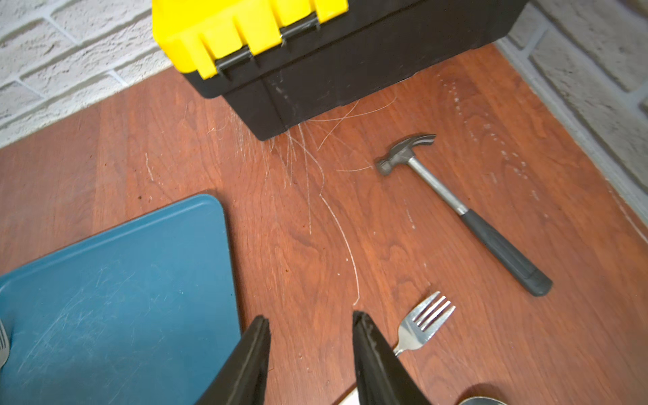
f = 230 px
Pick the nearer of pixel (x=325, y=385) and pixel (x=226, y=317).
Pixel (x=325, y=385) is nearer.

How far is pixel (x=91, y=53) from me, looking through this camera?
391 millimeters, roughly.

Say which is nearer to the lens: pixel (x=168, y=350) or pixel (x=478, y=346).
Pixel (x=478, y=346), I think.

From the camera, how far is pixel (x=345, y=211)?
About 252 millimeters.

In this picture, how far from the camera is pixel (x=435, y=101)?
Looks like 268 millimeters.

